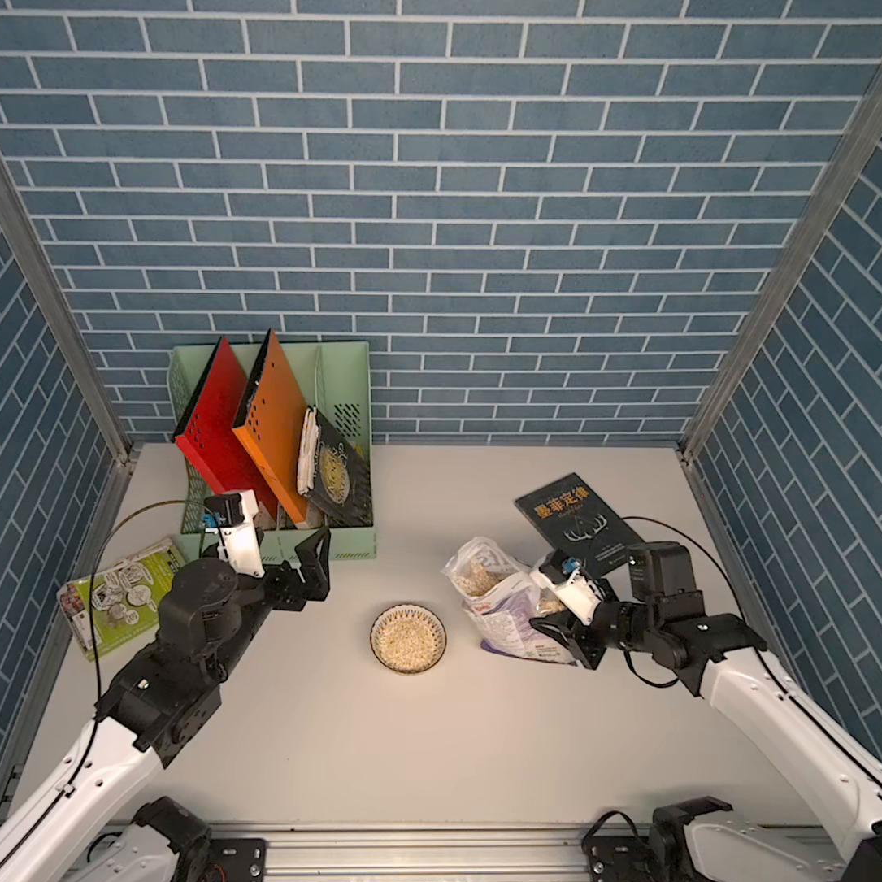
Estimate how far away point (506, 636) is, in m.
0.825
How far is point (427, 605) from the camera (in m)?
0.946
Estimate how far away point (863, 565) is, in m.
0.826
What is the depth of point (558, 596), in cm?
72.8
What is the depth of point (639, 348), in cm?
108.9
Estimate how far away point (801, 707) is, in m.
0.507
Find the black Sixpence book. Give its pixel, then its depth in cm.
(342, 492), 101.3 cm
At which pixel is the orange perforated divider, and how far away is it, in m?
(273, 400), 0.902 m
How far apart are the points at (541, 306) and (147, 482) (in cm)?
81.1
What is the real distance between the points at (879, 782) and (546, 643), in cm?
39.6
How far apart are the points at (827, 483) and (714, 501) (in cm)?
30.8
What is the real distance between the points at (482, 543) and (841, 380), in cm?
59.2
